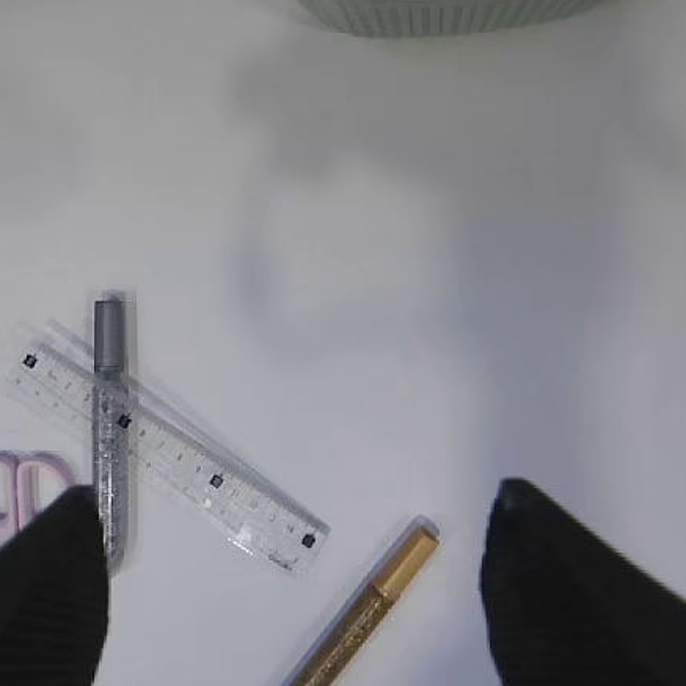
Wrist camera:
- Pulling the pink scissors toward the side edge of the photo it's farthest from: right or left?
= right
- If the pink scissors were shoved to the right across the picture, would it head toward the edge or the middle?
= the middle
